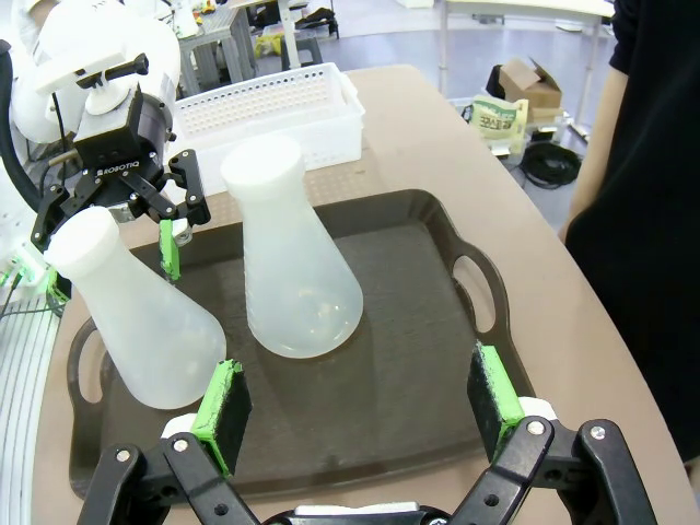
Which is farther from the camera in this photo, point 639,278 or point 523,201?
point 523,201

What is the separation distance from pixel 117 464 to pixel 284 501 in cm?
21.7

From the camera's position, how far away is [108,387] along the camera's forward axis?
0.329m

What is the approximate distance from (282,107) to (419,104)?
23.0cm

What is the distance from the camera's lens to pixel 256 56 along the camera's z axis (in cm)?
328.9

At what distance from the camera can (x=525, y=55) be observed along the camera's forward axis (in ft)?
10.379

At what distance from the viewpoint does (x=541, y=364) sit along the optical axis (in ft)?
1.015

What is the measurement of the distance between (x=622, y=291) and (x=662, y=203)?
0.099 metres

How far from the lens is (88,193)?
0.261 meters

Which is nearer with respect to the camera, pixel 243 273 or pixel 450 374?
pixel 450 374

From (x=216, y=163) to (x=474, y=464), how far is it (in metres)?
0.435

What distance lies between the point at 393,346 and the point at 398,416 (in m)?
0.063

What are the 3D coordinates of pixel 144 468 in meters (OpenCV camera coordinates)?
(-0.054, 0.051, 0.086)

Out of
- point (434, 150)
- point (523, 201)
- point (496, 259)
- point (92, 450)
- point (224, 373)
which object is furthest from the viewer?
point (434, 150)

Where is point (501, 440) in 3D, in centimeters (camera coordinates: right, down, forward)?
(4.2, 4.7, 10.0)

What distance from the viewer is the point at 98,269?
207 millimetres

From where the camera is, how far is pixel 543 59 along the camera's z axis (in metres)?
3.101

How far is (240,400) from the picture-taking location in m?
0.125

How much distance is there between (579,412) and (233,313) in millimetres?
326

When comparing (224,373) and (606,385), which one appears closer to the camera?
(224,373)

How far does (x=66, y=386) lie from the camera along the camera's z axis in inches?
13.20

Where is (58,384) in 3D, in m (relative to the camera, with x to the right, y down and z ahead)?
(-0.318, 0.121, 0.338)

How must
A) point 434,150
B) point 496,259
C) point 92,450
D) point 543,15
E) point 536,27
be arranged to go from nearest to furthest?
point 92,450
point 496,259
point 434,150
point 543,15
point 536,27
